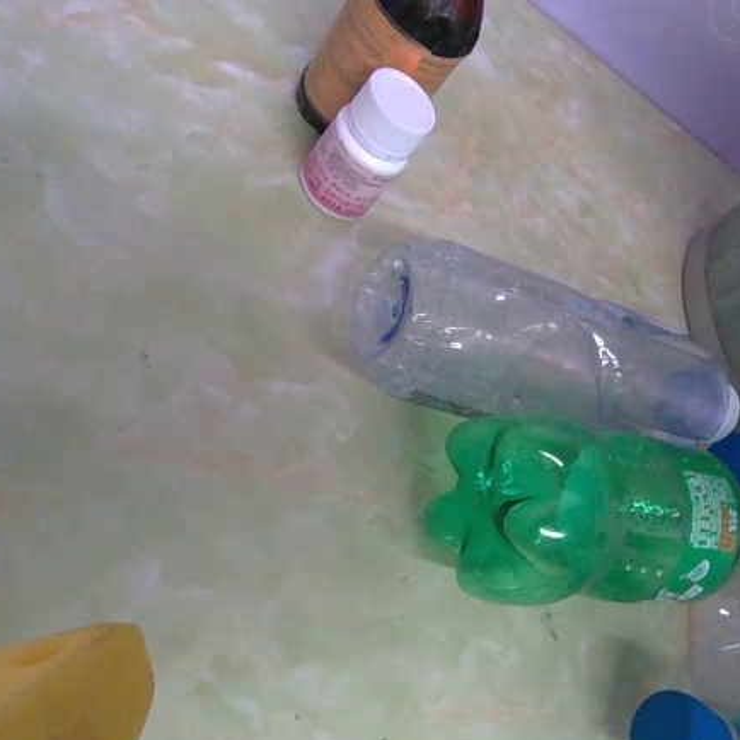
**Question:** In standard pixel coordinates, does the small brown orange-capped bottle at 422,38 have a larger x-coordinate than the green plastic bottle at 558,510?
**Answer:** no

**Question:** Which way would you flick the green plastic bottle at 558,510, right or left from the camera's view, to shrink its gap to the small brown orange-capped bottle at 422,38?
**Answer:** left

**Question:** To drag a selection box from the center of the green plastic bottle at 558,510 to the center of the small brown orange-capped bottle at 422,38 in top-origin pixel coordinates, would the y displacement be positive or negative?
**Answer:** negative

